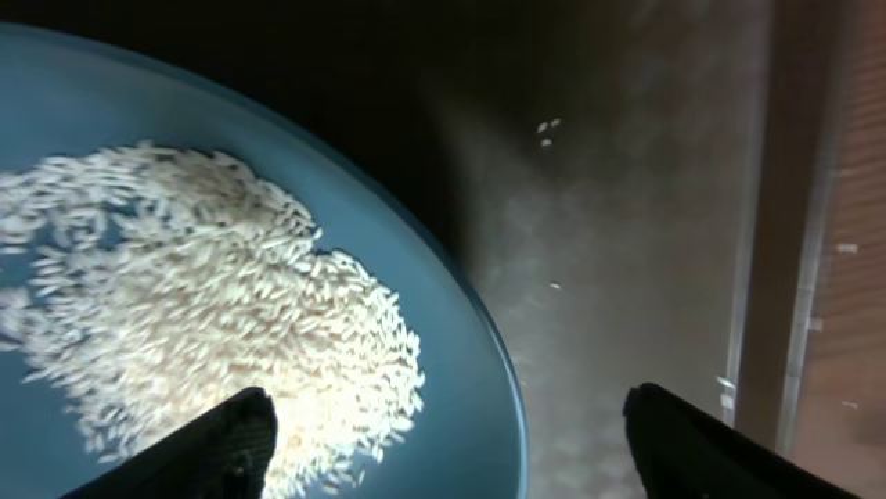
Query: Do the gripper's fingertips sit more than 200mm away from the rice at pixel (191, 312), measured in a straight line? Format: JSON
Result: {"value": false}
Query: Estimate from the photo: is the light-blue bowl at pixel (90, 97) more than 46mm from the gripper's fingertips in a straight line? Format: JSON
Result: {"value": true}
